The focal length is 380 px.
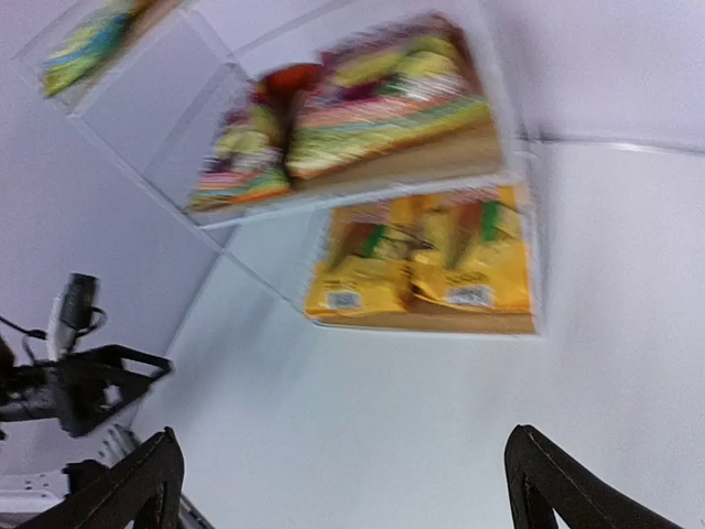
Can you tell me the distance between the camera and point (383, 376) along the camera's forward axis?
0.441 metres

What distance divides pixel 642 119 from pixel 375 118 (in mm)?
454

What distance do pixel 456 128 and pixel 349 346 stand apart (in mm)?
338

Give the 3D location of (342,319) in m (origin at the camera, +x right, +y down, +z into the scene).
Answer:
(-0.003, 0.071, 0.498)

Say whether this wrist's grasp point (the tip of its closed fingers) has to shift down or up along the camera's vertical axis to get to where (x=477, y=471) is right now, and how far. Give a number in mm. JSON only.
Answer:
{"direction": "down", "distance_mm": 156}

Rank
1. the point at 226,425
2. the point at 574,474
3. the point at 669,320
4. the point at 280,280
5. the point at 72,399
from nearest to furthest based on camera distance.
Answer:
the point at 574,474 → the point at 72,399 → the point at 669,320 → the point at 226,425 → the point at 280,280

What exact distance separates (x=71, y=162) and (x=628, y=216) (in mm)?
823

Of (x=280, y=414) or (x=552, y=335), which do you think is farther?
(x=280, y=414)

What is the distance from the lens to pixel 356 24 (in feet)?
1.668

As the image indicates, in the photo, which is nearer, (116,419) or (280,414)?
(280,414)

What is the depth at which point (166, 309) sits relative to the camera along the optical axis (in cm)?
69.3

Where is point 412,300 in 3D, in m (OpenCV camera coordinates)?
(0.080, 0.041, 0.439)

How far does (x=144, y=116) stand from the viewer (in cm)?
59.4

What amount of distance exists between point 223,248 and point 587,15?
2.497 ft

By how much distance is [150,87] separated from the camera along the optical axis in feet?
1.931

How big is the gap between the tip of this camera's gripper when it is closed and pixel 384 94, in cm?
20.5

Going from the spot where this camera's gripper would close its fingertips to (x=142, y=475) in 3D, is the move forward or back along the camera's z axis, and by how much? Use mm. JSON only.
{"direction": "back", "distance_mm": 22}

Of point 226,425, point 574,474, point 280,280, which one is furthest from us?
point 280,280

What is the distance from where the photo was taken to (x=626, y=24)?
0.990 feet

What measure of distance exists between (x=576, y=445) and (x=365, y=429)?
23.7cm

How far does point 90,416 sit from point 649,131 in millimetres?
746

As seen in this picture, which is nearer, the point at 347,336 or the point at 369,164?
the point at 369,164

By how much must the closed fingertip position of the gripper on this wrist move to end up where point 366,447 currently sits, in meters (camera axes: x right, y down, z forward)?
(0.026, 0.159, 0.309)

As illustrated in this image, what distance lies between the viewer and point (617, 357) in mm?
310

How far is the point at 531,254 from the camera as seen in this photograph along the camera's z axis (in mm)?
343

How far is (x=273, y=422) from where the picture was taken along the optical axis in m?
0.484

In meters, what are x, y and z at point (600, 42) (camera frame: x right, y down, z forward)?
(0.324, -0.281, 0.344)
